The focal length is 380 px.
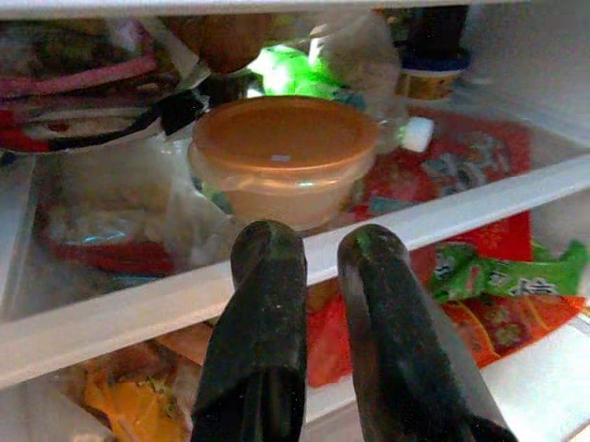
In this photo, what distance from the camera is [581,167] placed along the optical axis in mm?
320

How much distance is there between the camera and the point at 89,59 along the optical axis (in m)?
0.352

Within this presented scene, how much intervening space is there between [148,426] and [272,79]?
379mm

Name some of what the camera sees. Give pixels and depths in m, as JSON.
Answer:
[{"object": "orange-lidded tub", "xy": [285, 157], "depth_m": 0.210}]

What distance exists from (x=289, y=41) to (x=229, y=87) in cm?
8.7

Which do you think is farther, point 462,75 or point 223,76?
point 462,75

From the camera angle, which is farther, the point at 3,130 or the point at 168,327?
the point at 3,130

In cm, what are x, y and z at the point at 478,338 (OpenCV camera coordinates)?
(19.7, 12.8, 39.7)

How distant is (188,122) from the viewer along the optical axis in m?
0.376

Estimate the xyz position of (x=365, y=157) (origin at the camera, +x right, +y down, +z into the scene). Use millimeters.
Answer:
(41, -37, 223)

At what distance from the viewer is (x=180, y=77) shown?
0.366 m

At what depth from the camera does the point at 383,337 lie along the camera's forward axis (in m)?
0.060

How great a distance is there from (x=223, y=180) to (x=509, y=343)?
0.374m

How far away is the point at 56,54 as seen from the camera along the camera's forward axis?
34.3 centimetres

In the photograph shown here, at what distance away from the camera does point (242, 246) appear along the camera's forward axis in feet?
0.315

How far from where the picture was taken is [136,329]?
18.2 centimetres

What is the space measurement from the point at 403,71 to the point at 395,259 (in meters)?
0.455

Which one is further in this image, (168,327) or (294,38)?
(294,38)
